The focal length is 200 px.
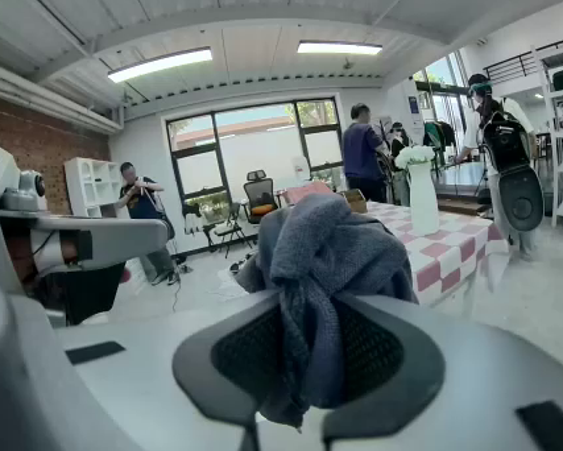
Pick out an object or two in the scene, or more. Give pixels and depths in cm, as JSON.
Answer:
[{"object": "checkered table", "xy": [456, 238], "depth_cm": 46.3}]

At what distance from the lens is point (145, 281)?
2.878 metres

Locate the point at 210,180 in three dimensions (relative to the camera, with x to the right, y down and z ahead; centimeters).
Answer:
(-139.1, -84.6, 376.4)

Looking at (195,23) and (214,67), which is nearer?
(195,23)

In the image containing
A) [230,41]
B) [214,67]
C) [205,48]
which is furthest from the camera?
[214,67]

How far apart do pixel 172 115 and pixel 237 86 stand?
1337 mm

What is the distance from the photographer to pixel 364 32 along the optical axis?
185.6cm

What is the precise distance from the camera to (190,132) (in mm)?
3471

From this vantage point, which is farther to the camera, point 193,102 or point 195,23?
point 193,102

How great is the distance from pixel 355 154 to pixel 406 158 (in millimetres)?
1569

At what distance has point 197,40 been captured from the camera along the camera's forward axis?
1.739 m

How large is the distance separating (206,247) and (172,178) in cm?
143.1

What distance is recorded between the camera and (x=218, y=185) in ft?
12.478

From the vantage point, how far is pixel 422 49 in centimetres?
209.2

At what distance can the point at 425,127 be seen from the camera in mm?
3748

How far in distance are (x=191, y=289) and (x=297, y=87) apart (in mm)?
3830

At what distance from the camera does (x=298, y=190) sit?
9.628 feet

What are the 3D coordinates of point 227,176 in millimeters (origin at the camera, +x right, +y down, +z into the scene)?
(-1061, -931, 3778)
